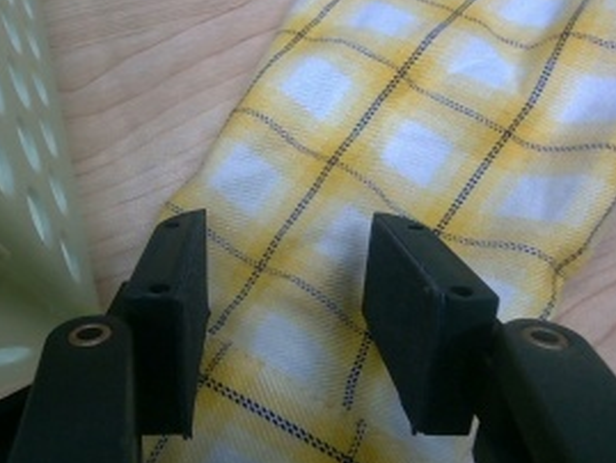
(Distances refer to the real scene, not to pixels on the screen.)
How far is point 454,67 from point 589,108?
3.6cm

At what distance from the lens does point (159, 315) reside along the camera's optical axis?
0.068 metres

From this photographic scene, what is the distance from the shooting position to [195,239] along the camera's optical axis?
8.8cm

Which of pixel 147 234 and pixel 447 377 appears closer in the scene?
pixel 447 377

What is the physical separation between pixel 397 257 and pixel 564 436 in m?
0.038

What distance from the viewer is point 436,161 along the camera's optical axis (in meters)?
0.133

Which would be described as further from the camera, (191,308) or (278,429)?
(278,429)

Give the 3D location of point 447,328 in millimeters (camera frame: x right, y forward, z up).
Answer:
(20, 74, -14)

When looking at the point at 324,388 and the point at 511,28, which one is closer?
the point at 324,388

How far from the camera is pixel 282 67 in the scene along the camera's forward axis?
0.144 metres

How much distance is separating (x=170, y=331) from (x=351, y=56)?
0.349 ft

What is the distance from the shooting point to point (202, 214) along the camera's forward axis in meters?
0.098

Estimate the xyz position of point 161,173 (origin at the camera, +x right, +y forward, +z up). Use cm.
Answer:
(-3.9, 12.7, 1.5)

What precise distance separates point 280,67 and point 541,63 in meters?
0.073

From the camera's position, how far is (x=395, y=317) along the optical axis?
88 millimetres

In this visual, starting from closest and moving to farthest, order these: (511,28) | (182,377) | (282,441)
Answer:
(182,377), (282,441), (511,28)

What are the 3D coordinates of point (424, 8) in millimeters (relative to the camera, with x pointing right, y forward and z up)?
(35, 157, 68)

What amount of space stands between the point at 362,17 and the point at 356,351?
0.337 ft

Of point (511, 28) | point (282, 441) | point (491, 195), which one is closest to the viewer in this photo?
point (282, 441)

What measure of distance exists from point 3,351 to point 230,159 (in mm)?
70

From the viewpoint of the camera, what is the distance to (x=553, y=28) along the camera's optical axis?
155 mm

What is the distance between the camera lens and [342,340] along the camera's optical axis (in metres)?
0.104

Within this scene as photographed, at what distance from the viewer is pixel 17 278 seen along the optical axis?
0.068 metres
